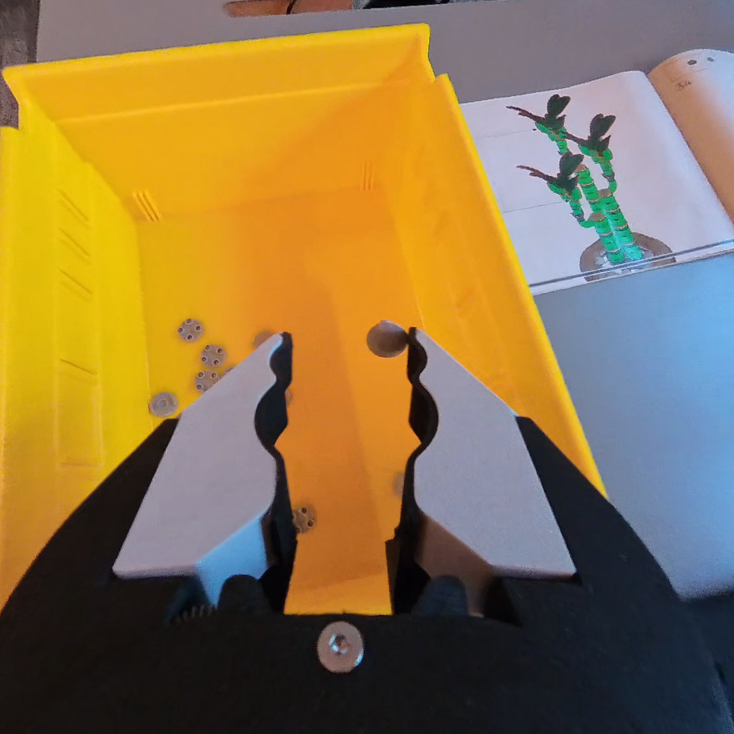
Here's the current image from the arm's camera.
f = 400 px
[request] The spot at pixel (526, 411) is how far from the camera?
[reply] 7.1 in
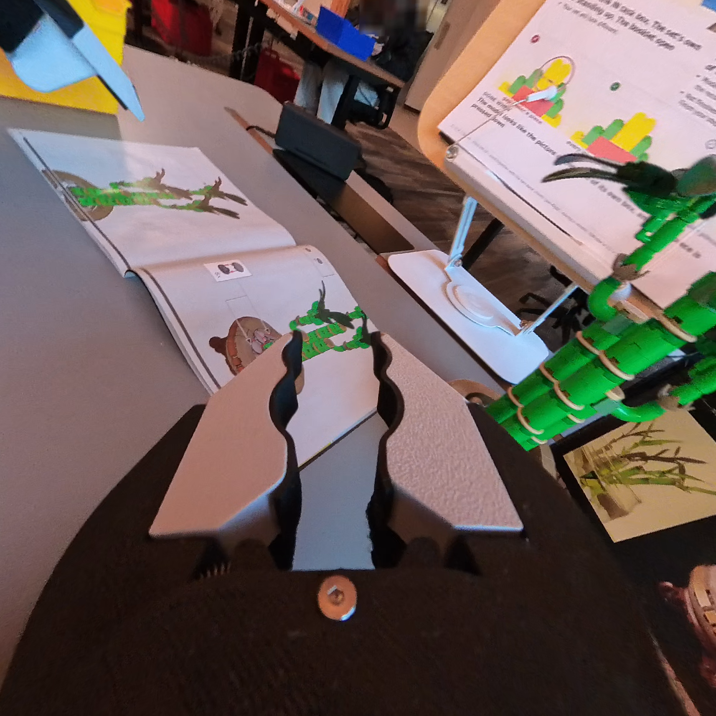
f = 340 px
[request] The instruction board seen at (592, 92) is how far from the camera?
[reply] 11.8 in
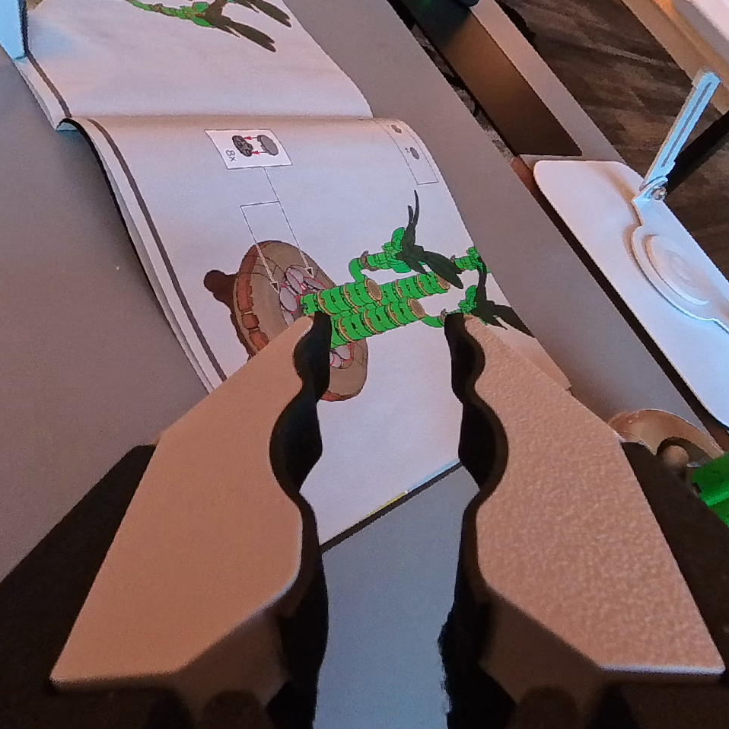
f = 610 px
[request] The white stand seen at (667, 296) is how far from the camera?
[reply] 15.9 in
